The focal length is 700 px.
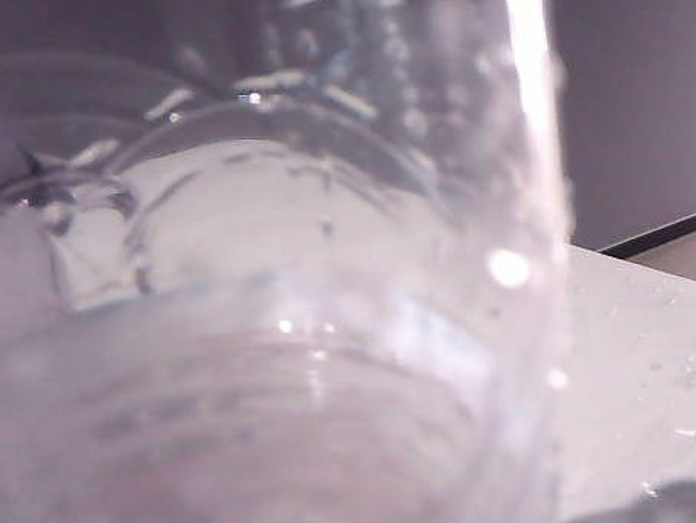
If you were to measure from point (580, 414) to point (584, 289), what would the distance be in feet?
0.327

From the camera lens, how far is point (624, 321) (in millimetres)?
312

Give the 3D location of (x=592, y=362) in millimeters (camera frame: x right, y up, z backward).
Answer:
(103, -42, -287)

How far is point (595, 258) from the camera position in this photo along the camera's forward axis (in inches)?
14.52

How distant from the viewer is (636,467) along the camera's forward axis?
23.1cm

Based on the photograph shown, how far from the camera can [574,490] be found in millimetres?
225

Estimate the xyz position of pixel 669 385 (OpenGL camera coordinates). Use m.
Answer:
(0.127, -0.049, -0.268)

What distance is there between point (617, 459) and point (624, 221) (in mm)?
1721

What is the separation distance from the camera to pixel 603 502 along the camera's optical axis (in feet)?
0.719

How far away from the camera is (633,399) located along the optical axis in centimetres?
26.3

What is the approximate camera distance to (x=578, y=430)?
0.250m

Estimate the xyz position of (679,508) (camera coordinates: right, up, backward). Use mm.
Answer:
(105, -78, -214)

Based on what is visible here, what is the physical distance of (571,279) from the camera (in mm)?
351

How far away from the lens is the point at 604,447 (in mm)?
241
